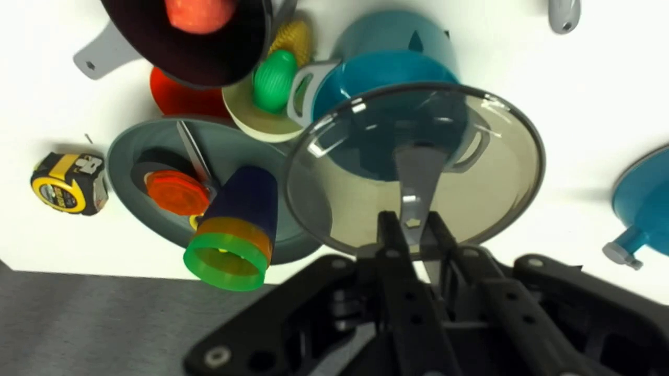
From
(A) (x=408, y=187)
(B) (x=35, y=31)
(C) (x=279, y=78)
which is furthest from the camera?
(B) (x=35, y=31)

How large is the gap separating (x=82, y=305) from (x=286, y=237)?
0.969m

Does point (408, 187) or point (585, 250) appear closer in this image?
point (408, 187)

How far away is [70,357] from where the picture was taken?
102.5 cm

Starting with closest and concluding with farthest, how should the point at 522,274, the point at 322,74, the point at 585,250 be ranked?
the point at 522,274 → the point at 322,74 → the point at 585,250

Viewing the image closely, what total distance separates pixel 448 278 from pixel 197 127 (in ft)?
1.074

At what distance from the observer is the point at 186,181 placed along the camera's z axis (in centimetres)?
41.4

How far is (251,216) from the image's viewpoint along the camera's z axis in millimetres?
365

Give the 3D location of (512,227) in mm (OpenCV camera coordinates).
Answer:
(210, 46, 455)

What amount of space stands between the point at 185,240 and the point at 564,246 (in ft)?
1.580

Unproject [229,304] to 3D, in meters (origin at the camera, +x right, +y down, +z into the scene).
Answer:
(-0.304, 0.331, 1.102)

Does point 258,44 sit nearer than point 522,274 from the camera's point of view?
No

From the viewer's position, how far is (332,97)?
0.254 metres

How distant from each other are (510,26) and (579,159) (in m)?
0.162

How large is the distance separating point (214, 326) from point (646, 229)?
999 mm

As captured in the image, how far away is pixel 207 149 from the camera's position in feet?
1.351

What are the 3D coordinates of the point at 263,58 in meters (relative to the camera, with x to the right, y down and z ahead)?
(-0.046, -0.083, 0.243)

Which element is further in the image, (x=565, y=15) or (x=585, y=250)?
(x=585, y=250)

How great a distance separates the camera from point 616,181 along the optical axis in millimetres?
390

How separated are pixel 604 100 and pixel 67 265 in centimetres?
79.0

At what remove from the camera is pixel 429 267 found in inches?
6.03

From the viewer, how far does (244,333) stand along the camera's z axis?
91 millimetres

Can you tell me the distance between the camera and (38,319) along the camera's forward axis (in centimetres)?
110.5
